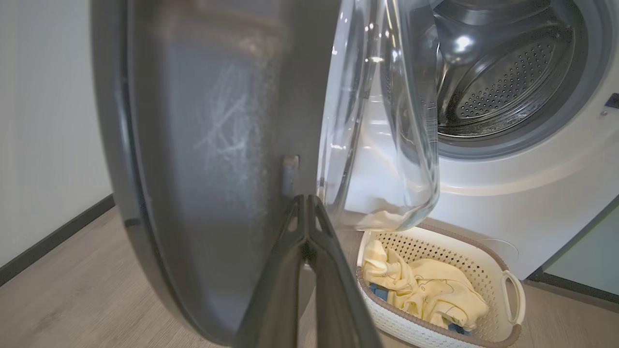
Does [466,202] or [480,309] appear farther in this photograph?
[466,202]

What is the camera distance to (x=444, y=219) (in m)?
0.572

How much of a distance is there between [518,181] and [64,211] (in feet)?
3.771

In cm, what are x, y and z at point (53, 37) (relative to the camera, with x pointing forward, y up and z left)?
(51.4, 30.3, 59.9)

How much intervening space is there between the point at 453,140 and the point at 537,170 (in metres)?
0.157

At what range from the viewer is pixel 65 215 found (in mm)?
662

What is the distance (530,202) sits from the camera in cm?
46.4

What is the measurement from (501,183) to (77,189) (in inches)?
43.10

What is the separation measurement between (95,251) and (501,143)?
3.391 feet

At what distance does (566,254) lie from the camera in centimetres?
49.0

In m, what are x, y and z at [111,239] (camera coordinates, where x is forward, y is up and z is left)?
(0.682, -0.216, 0.585)

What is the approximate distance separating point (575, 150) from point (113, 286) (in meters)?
1.026

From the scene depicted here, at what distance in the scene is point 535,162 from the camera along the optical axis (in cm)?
43.4

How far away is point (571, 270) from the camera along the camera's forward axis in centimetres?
50.7

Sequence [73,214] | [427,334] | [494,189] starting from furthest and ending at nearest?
[73,214] → [494,189] → [427,334]

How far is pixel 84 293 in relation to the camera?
55.2 centimetres

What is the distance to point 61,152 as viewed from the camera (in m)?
0.608

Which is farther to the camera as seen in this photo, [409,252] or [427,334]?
[409,252]

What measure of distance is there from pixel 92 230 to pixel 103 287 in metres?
0.236

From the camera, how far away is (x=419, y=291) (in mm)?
523

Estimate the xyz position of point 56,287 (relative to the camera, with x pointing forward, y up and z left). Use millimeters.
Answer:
(557, -304, 639)

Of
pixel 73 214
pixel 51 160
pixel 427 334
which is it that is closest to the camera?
pixel 427 334

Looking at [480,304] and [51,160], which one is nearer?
[480,304]
